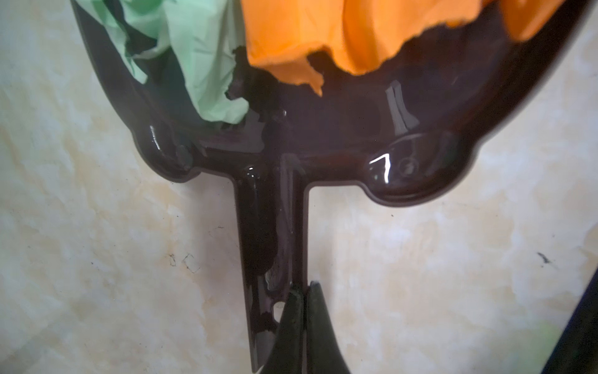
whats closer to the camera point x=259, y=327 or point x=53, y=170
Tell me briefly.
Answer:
Point x=259, y=327, I think.
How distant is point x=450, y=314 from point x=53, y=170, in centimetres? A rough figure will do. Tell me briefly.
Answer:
Around 27 centimeters.
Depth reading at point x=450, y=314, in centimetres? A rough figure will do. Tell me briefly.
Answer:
Maybe 12 centimeters.
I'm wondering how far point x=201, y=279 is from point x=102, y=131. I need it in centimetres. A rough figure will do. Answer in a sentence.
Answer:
They're about 11 centimeters apart.
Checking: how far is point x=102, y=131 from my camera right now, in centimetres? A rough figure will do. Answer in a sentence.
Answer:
It's 12 centimeters away.
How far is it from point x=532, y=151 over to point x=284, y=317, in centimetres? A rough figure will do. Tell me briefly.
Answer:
Around 12 centimeters, point to point.
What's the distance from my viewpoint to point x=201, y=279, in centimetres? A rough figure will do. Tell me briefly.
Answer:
About 15 centimeters from the camera.
